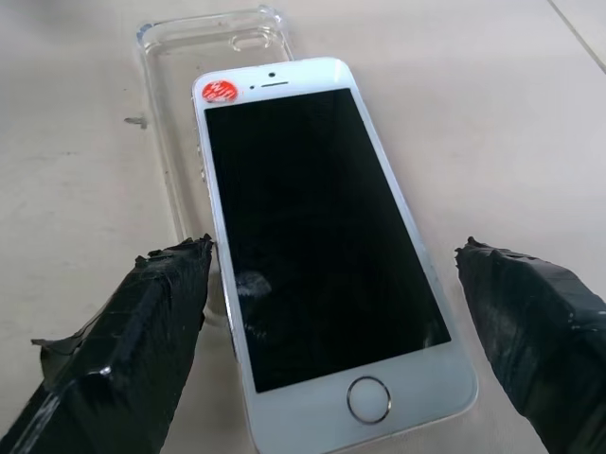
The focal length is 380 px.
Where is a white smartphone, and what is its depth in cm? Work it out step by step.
Pixel: (323, 241)
Edges: (221, 271), (419, 234)
Size in pixels = √((419 - 221)² + (271 - 234)²) = 201 px
True size ≈ 5.7 cm
Distance = focal length · true size / size in pixels = 380 · 5.7 / 201 = 10.8 cm
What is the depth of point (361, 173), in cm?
11.9
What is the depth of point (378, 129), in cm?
13.8
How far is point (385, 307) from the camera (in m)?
0.099
